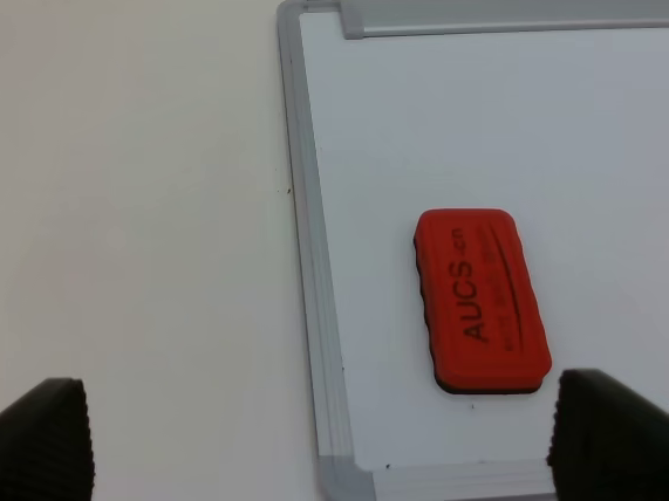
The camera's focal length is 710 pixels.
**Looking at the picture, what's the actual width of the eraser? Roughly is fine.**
5 centimetres

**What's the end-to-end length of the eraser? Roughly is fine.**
9 centimetres

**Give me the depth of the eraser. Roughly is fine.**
33 centimetres

